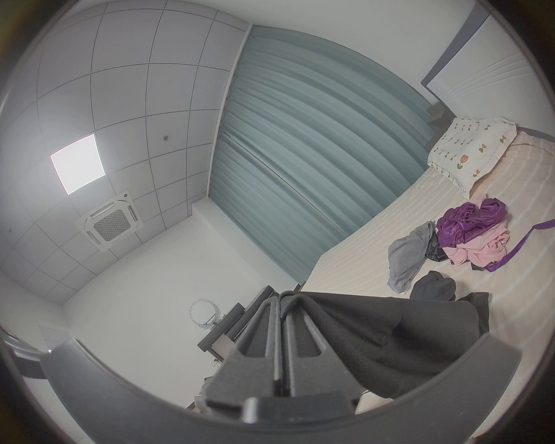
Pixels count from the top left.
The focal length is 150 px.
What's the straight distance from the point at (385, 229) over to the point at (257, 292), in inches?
~106 inches
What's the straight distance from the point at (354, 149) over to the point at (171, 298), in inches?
~143 inches
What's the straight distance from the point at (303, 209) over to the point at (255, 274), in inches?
~66 inches
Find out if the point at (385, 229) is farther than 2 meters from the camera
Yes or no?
No
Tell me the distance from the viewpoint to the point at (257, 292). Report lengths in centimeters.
Depth: 290 centimeters.
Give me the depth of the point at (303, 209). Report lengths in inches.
80 inches or so.
